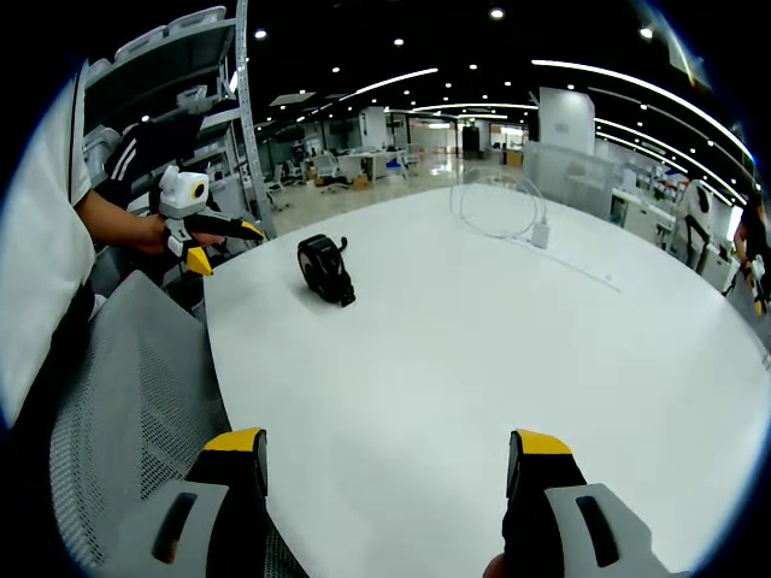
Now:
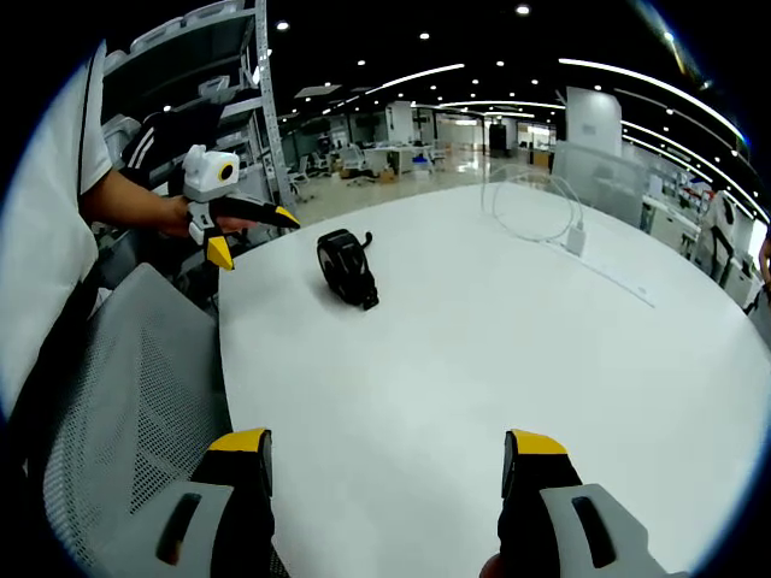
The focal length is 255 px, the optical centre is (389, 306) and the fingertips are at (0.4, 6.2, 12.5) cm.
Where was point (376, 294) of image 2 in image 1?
[352, 292]
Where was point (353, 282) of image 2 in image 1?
[331, 282]
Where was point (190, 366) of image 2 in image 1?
[185, 367]
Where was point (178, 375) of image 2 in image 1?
[175, 375]
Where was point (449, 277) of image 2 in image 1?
[420, 275]
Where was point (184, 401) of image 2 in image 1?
[183, 399]
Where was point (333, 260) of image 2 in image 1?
[312, 263]
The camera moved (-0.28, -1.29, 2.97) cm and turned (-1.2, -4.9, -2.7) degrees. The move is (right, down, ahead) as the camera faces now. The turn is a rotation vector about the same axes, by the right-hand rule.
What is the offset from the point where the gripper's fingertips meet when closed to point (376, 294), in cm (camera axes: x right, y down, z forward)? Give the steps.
Match in image 1: (352, 292)
Lens distortion: small
Corrected for the turn = (352, 292) rotated by (1.2, 4.9, 2.7) degrees = (375, 286)
Shift in y = 286 - 294 = -8 px, too small to triangulate
Depth by eye ~ 32.4 cm
Right of the camera = (x - centre x) * depth / focal length = (376 - 389) * 32.4 / 255 = -1.7 cm
Down from the camera = (y - centre y) * depth / focal length = (294 - 306) * 32.4 / 255 = -1.5 cm
From the fingertips = (right, down, depth) - fingertips = (-1.7, -1.5, 32.4) - (0.4, 6.2, 12.5) = (-2.1, -7.7, 19.9) cm
Would closing now pinch that exact spot? no
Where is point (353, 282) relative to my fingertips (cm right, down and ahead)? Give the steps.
Match in image 1: (331, 282)
Lens distortion: small
Corrected for the turn = (331, 282) rotated by (1.2, 4.9, 2.7) degrees = (355, 275)
Shift in y = 275 - 282 = -7 px, too small to triangulate
Depth by eye ~ 31.2 cm
Right of the camera = (x - centre x) * depth / focal length = (353 - 389) * 31.2 / 255 = -4.4 cm
Down from the camera = (y - centre y) * depth / focal length = (282 - 306) * 31.2 / 255 = -2.9 cm
From the fingertips = (right, down, depth) - fingertips = (-4.4, -2.9, 31.2) - (0.4, 6.2, 12.5) = (-4.8, -9.1, 18.7) cm
Would closing now pinch that exact spot? no
